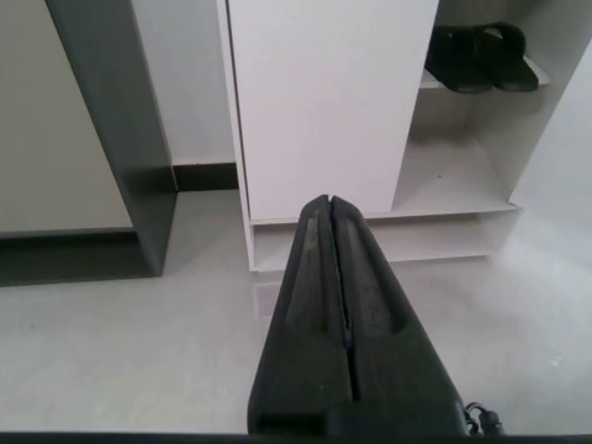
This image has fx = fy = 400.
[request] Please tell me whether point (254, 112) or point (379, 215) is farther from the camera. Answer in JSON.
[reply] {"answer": "point (379, 215)"}
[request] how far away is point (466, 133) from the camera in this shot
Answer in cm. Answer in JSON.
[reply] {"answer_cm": 84}
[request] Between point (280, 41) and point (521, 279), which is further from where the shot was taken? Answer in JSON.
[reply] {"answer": "point (521, 279)"}
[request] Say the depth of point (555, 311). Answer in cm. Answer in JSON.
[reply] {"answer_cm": 72}
